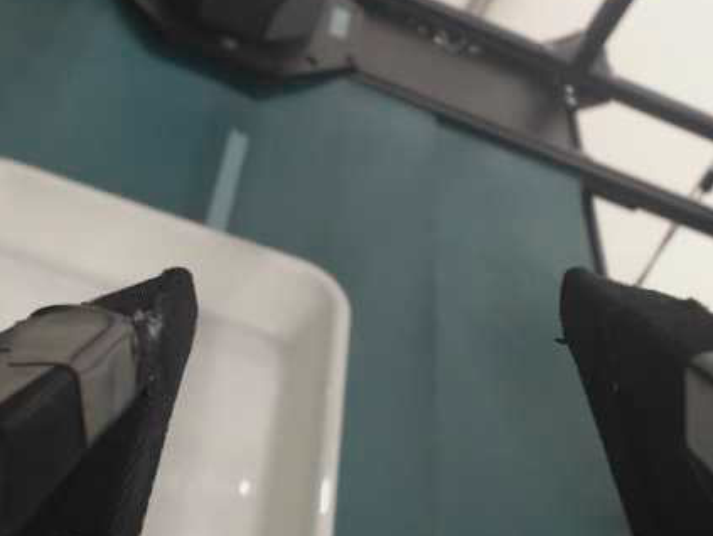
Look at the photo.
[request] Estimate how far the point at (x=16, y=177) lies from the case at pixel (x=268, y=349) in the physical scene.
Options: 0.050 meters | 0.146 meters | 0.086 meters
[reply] 0.146 meters
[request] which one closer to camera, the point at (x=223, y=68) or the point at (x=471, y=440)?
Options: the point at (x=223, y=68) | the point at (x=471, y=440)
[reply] the point at (x=471, y=440)
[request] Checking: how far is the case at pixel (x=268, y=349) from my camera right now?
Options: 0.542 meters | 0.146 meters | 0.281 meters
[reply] 0.542 meters
